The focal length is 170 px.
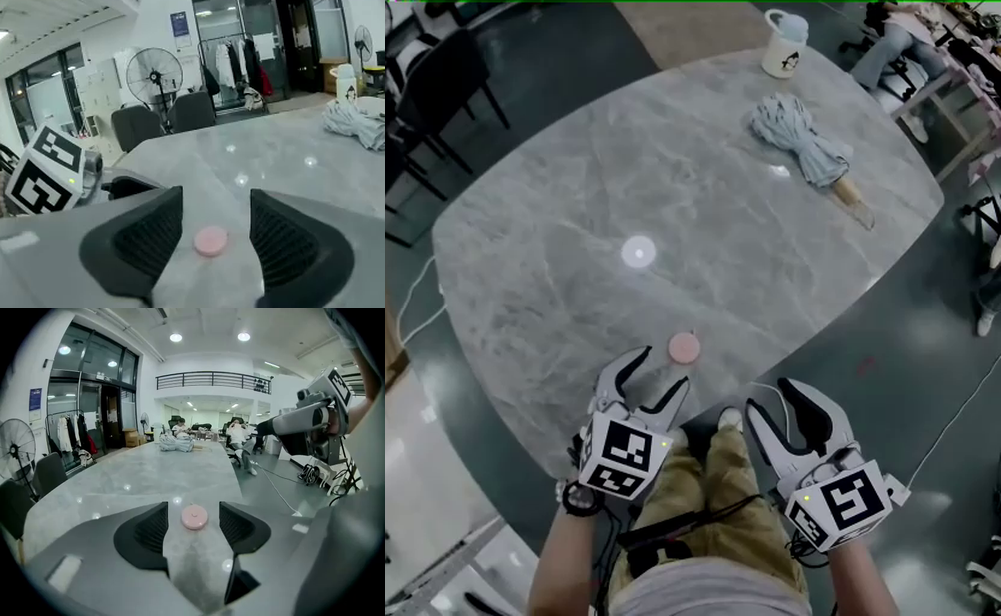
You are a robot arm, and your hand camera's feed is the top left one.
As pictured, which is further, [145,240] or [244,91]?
[244,91]

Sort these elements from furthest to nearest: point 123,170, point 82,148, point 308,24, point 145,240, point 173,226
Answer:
point 308,24 > point 123,170 > point 82,148 > point 173,226 > point 145,240

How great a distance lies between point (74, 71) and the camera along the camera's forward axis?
8.715 ft

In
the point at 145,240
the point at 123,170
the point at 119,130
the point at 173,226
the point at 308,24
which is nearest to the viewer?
the point at 145,240

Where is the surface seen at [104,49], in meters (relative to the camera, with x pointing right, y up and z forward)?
(-1.786, 1.900, 2.778)

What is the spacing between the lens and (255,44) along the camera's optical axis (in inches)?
108.66

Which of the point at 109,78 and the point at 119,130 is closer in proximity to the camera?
the point at 119,130

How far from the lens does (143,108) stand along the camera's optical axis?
1421 millimetres

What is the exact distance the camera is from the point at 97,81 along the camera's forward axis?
2.719m

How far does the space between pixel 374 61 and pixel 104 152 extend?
594.1cm

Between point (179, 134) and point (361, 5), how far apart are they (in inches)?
187.34

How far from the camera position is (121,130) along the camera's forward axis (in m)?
1.464

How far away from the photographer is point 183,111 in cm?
146.4

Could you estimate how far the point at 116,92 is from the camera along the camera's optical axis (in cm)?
280.3

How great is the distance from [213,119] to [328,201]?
57.18 inches

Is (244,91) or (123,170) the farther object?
(244,91)

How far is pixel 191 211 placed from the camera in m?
0.359

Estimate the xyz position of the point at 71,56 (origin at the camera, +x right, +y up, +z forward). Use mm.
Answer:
(-2852, 2022, 3161)

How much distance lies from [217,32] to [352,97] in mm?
3063

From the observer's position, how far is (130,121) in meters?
1.442

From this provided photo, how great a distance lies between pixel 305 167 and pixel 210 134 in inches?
15.51

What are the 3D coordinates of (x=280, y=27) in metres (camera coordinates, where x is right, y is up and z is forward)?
(1.743, 2.472, 2.551)

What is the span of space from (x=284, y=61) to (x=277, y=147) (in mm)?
3409
